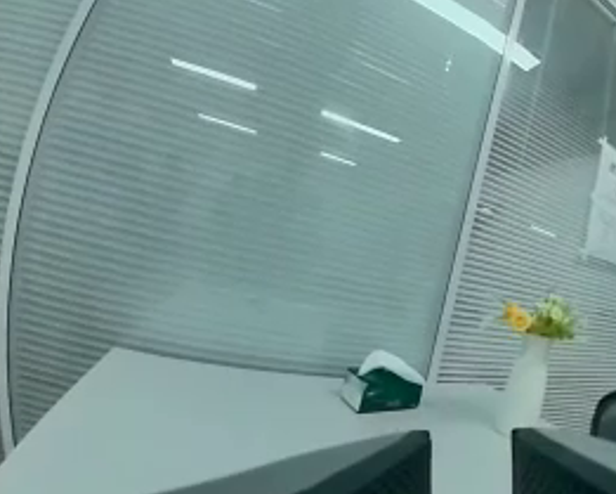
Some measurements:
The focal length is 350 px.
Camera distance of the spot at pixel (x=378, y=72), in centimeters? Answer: 85.5 centimeters
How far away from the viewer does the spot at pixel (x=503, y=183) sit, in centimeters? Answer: 91.5 centimeters
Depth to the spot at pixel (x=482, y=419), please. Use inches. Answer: 27.0 inches
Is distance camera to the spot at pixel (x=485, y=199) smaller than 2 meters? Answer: yes
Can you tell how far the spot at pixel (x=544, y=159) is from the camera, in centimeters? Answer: 93.1 centimeters
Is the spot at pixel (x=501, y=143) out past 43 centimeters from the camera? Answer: yes
